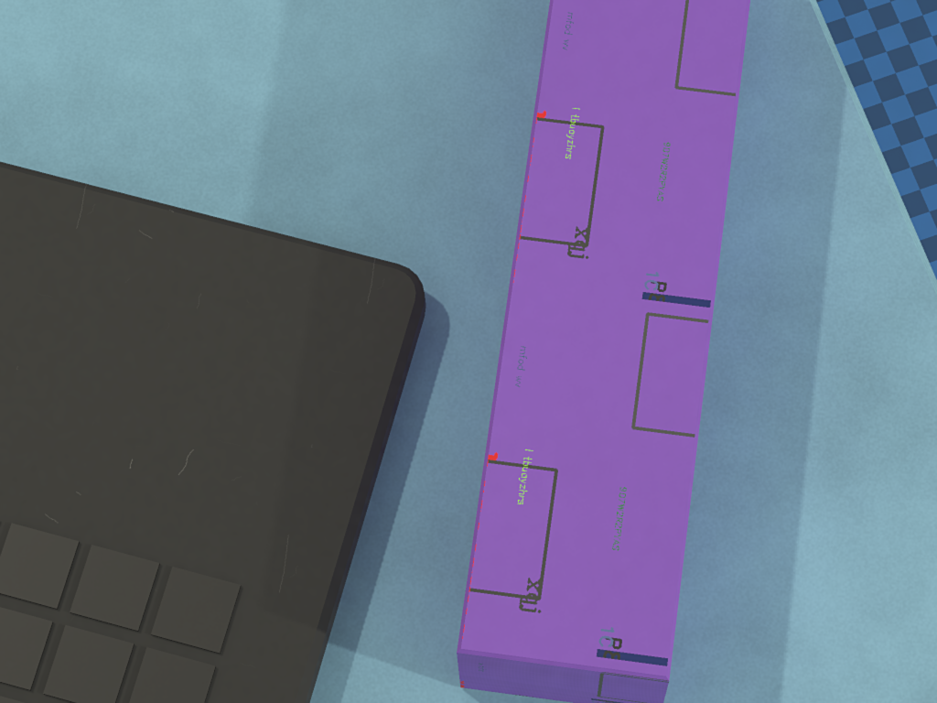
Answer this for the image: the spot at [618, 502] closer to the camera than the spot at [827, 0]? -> yes
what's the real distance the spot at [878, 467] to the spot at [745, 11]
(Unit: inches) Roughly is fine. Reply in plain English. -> As the crow flies, the spot at [878, 467] to the spot at [745, 11] is 4 inches.
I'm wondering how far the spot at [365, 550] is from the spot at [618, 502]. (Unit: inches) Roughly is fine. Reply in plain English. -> Between the spot at [618, 502] and the spot at [365, 550], the distance is 3 inches.
